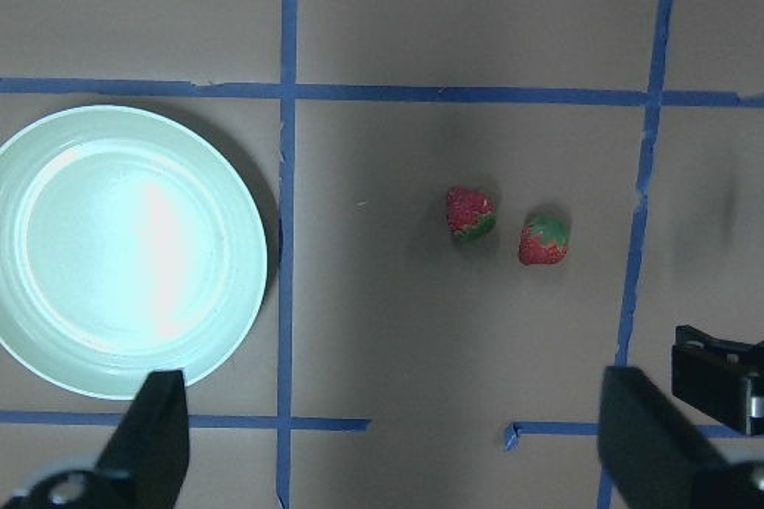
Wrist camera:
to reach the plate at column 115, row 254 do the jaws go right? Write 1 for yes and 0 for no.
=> 0
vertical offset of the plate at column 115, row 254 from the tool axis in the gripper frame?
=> down 5 centimeters
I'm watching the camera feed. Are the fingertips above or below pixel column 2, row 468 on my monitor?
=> above
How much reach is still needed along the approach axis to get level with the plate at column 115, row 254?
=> 30 centimeters
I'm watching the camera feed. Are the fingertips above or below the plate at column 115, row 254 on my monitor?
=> below
